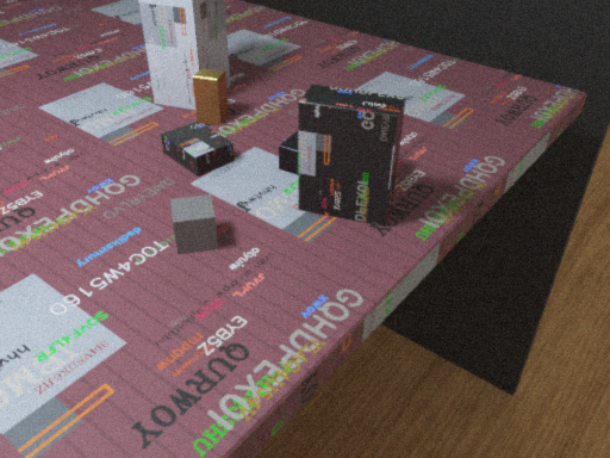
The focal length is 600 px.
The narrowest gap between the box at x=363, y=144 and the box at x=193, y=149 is 4 inches.
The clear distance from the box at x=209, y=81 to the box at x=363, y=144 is 6 inches.
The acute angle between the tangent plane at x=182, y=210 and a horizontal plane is 0°.
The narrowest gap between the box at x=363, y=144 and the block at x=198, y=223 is 3 inches.
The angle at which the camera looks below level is 37°.
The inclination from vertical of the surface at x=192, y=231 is 0°.
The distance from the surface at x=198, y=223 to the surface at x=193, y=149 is 5 inches.
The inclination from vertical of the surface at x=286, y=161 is 0°.
